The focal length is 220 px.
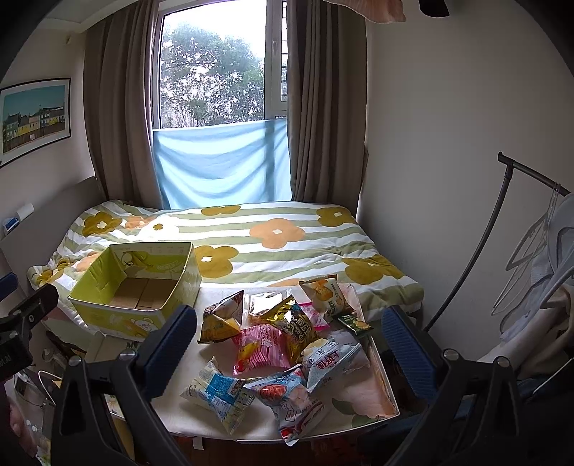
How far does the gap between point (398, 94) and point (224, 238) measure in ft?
3.94

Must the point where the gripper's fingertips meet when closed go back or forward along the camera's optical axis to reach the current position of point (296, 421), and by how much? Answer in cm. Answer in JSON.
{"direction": "forward", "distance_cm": 11.6}

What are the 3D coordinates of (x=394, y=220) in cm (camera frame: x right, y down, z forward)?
(57.7, -13.6, 108.9)

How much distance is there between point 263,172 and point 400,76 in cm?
118.6

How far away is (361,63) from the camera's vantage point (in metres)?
1.02

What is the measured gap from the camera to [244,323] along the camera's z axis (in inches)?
18.94

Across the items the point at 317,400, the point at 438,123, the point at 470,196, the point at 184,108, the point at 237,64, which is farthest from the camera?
the point at 184,108

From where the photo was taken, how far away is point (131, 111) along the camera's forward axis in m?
1.05

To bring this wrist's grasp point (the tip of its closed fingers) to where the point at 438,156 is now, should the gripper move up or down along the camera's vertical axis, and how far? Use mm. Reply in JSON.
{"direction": "up", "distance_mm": 390}

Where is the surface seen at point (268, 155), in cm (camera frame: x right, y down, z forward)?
(-14.1, -67.4, 156.0)

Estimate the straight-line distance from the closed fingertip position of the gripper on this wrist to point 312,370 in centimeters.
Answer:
24.3

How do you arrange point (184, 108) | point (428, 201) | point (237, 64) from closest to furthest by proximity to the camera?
point (428, 201)
point (237, 64)
point (184, 108)

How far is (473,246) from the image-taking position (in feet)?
1.78

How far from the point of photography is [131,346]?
0.38 metres

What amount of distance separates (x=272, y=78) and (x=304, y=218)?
3.482ft

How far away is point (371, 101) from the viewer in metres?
1.11

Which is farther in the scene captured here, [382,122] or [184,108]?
[184,108]

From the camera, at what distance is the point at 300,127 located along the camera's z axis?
1.30 m

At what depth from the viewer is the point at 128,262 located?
55.1 cm

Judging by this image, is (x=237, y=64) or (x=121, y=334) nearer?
(x=121, y=334)

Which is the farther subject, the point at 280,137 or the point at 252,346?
the point at 280,137

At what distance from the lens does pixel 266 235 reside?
45.34 inches

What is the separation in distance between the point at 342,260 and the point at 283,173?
982 mm

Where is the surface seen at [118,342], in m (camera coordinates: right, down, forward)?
(-0.409, 0.236, 0.380)

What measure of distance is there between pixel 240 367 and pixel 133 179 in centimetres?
173.3

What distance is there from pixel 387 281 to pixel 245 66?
165.7cm

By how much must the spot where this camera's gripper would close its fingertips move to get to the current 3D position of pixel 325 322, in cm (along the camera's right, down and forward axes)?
(8.2, 12.9, 32.0)
